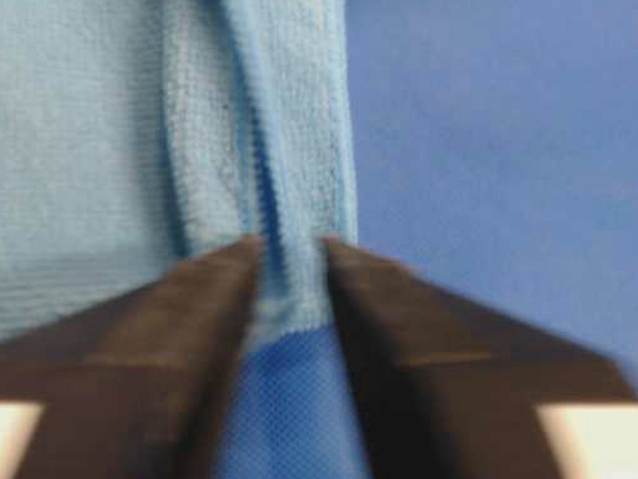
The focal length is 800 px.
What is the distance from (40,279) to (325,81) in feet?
0.260

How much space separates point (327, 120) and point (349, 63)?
2.3 cm

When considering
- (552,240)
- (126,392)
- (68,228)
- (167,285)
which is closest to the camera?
(126,392)

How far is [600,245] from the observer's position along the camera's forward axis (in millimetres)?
209

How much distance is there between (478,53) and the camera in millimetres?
212

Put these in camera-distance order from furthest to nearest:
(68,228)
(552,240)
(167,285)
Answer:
(552,240) → (68,228) → (167,285)

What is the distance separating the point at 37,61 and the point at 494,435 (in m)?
0.130

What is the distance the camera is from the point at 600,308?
0.676ft

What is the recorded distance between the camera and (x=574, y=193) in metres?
0.210

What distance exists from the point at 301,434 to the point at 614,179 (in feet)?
0.345

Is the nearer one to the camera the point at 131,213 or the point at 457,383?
the point at 457,383

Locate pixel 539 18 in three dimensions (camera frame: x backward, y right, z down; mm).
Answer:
(-218, 59, -60)

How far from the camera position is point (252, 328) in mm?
178

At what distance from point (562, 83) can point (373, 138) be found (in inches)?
2.18

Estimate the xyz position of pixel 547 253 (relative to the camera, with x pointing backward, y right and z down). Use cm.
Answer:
(-20.6, 5.8, 0.4)

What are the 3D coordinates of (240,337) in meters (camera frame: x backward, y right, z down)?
(-0.151, -0.015, 0.018)

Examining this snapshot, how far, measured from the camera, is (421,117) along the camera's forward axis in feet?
0.673

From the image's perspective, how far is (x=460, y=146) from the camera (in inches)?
8.11

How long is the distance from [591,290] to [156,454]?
0.143 m

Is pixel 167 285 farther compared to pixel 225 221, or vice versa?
pixel 225 221

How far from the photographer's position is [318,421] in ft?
0.609

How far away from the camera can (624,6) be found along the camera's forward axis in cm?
22.5

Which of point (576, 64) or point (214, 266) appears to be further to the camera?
point (576, 64)
